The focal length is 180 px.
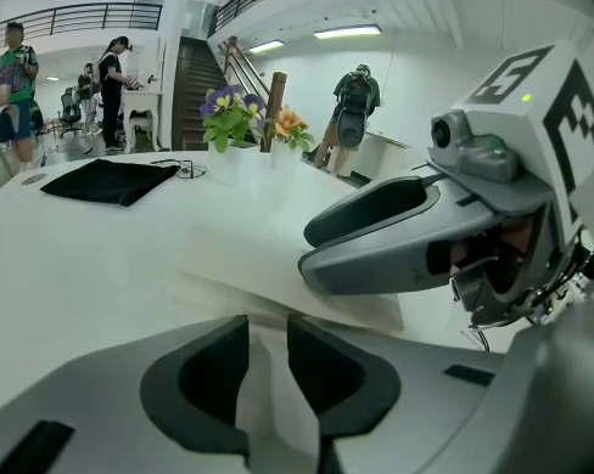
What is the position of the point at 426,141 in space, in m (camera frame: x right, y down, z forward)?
(1.818, -1.259, 2.139)

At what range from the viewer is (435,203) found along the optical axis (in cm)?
8.5

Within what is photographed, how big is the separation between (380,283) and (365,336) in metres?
0.027

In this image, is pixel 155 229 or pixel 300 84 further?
pixel 300 84

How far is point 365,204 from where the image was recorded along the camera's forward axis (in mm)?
139

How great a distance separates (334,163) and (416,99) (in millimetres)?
1549

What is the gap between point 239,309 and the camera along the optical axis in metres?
0.130

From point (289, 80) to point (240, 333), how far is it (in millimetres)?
4654

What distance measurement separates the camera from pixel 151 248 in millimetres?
135

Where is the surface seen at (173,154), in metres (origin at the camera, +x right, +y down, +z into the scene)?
(-0.298, -0.202, 0.361)

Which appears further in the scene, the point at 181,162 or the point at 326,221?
the point at 181,162

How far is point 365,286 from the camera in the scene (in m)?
0.092

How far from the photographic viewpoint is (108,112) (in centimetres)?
135.3

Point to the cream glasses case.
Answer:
[275, 283]

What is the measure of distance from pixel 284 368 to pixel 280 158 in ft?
1.363

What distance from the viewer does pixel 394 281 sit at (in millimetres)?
86

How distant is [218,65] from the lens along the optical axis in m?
2.978
